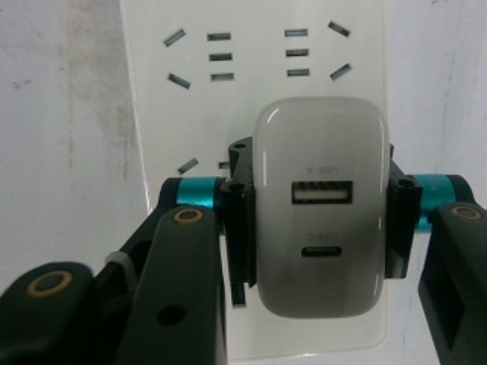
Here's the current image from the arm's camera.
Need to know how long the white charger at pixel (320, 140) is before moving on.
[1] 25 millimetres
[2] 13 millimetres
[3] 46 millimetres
[3]
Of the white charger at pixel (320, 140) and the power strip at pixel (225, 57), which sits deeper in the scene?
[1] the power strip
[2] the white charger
[1]
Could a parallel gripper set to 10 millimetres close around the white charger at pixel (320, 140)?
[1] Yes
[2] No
[2]
